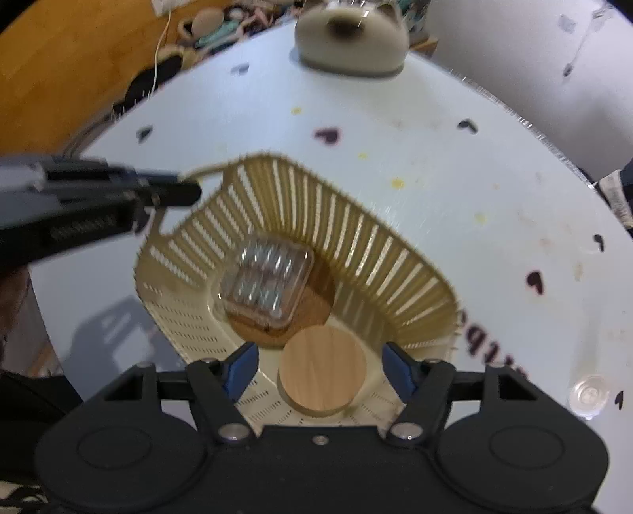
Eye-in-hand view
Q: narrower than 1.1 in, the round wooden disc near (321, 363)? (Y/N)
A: N
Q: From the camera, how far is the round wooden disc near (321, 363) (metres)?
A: 0.221 m
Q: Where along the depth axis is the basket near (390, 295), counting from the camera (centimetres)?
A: 22.8 cm
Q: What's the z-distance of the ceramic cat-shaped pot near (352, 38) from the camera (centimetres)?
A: 30.6 cm
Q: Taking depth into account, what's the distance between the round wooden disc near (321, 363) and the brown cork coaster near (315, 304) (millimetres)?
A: 53 mm
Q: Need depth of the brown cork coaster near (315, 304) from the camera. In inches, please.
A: 9.9 in
